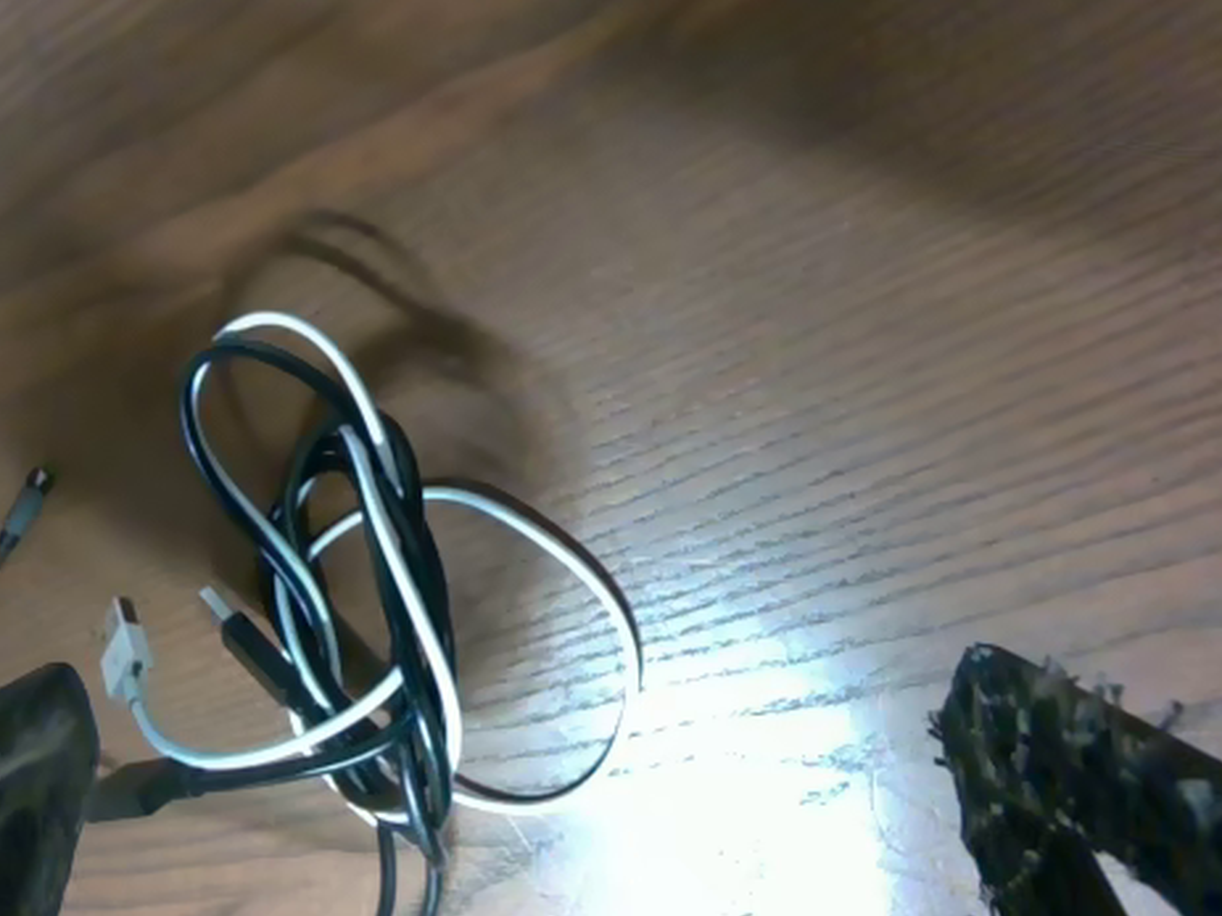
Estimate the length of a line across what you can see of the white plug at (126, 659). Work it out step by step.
Real size ≈ 3.1 cm
Edges: (126, 600), (126, 700)
Size in the image = 700 − 600 = 100 px
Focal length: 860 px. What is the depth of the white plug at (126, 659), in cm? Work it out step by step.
Depth = focal length × real size ÷ size in the image = 860 × 3.1 ÷ 100 = 26.7 cm
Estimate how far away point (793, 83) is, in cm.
18.9
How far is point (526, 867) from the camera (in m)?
0.244
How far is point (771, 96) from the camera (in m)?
0.191
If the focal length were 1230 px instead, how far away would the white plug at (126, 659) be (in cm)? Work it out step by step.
Depth = focal length × real size ÷ size in the image = 1230 × 3.1 ÷ 100 = 38.1 cm
